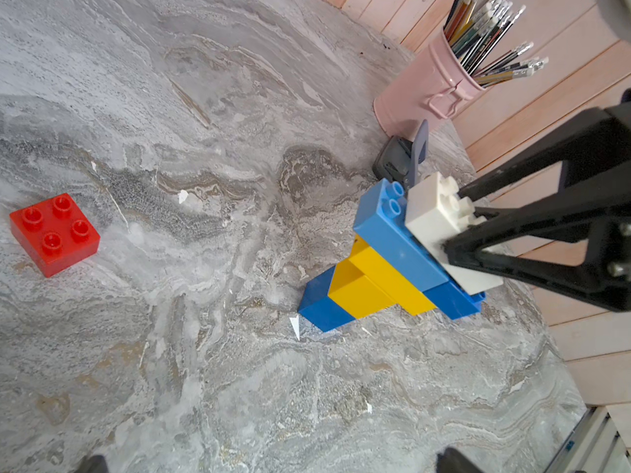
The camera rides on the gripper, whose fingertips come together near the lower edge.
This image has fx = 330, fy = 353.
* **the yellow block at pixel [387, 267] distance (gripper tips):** 14 cm
